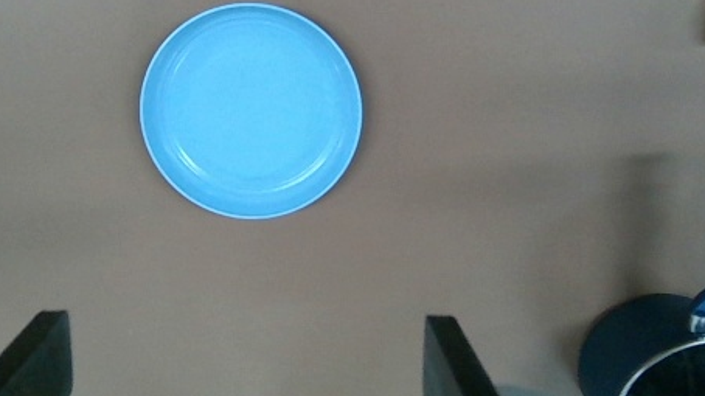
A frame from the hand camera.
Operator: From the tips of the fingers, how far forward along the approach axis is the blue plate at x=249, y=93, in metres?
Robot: 0.396 metres or so.
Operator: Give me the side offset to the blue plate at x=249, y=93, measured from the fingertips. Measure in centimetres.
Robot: Roughly 2.5 centimetres left for the blue plate at x=249, y=93.
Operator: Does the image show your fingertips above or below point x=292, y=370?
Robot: The fingertips appear above point x=292, y=370 in the image.
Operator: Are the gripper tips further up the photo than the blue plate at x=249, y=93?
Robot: No.
